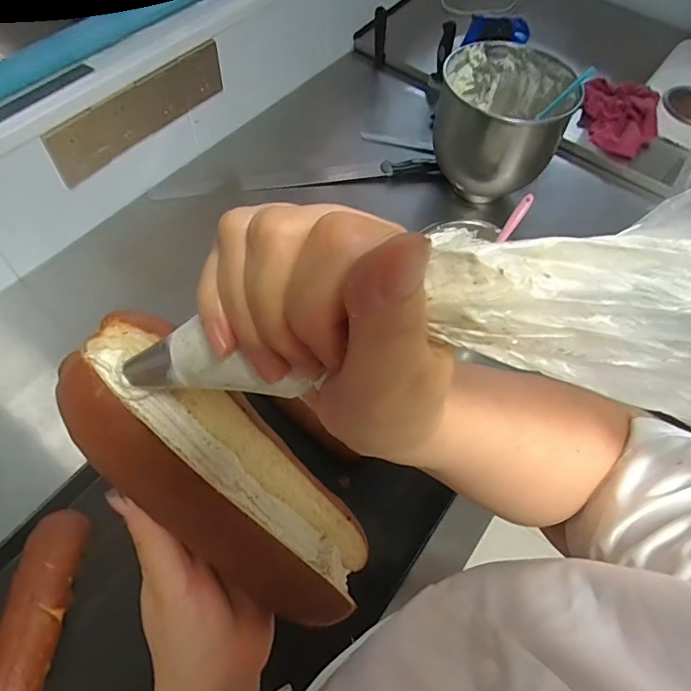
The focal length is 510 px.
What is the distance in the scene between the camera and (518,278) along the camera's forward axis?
0.136m

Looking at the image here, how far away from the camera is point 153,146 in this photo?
884 mm

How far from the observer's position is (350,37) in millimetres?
1207

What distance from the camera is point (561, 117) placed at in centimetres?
81.5

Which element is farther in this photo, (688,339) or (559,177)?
(559,177)

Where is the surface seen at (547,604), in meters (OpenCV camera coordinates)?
(0.099, 0.128, 0.249)

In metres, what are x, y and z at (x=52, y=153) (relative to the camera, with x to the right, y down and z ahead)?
(-0.427, -0.279, 0.738)

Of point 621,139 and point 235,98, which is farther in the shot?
point 621,139

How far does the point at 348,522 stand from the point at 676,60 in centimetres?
148.9

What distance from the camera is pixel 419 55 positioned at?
1395 millimetres

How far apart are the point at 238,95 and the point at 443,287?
97.5 cm

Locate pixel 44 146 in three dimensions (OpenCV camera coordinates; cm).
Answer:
(-43.1, -28.5, 72.4)

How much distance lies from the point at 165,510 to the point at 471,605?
16.6 cm

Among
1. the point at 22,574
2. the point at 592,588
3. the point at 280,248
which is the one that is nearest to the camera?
the point at 280,248

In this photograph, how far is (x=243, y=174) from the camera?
1.117 meters

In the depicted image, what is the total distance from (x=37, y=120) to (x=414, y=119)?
83.3cm

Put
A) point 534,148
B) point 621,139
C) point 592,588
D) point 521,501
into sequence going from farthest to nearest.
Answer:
point 621,139 > point 534,148 > point 521,501 > point 592,588

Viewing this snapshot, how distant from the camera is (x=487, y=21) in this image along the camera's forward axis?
107.1 cm

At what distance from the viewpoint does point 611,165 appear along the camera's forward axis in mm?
1102

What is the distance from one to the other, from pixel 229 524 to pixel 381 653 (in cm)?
11.3

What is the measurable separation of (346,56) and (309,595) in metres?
1.280

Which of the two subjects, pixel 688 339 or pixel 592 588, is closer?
pixel 688 339

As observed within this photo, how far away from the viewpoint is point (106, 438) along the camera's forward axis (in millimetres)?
206
